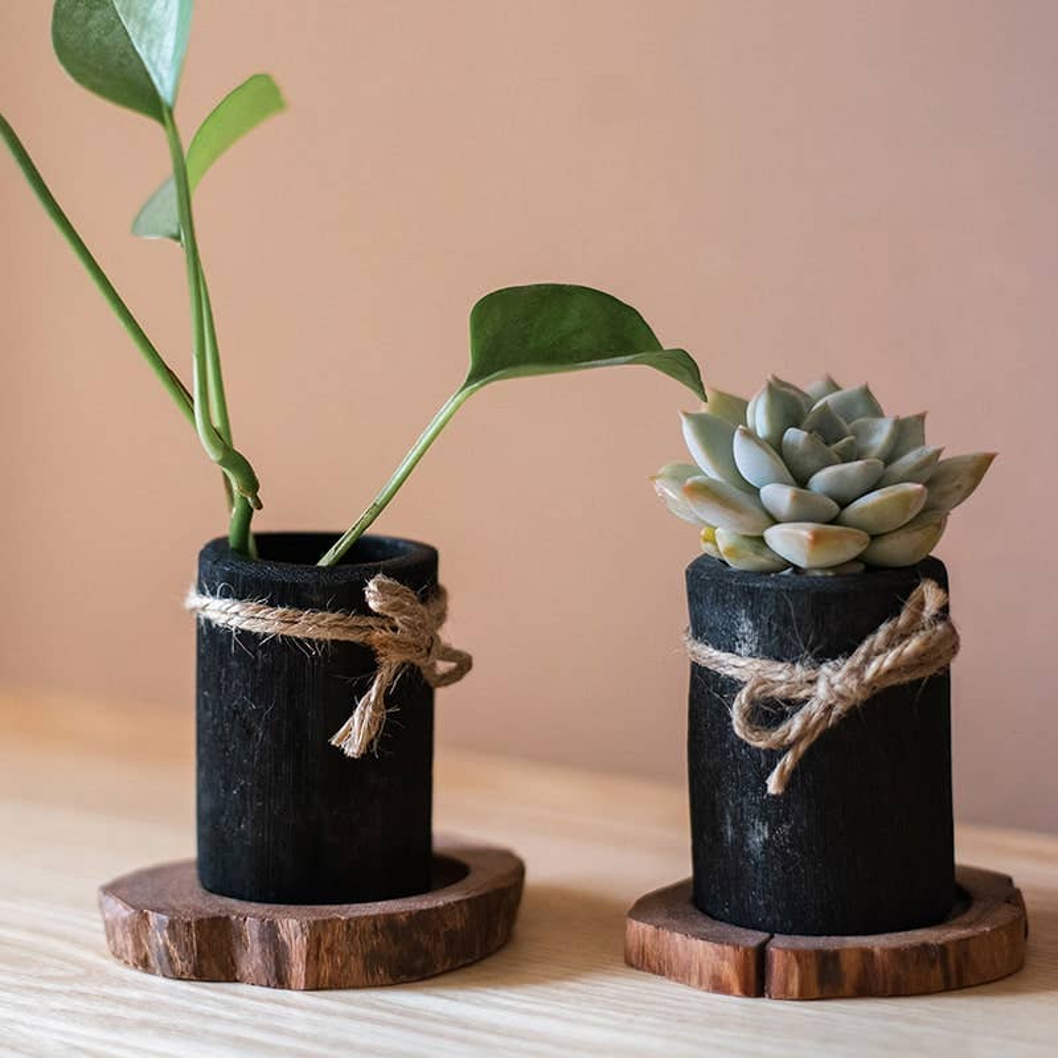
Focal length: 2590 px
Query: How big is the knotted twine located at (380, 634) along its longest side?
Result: 66 millimeters
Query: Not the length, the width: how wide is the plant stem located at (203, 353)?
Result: 5 millimeters
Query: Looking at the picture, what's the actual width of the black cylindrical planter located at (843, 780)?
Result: 57 millimeters
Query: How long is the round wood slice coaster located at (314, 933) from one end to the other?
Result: 92 millimeters
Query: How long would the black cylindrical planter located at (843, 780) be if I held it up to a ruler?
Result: 80 millimeters
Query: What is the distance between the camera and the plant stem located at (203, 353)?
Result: 580 millimeters
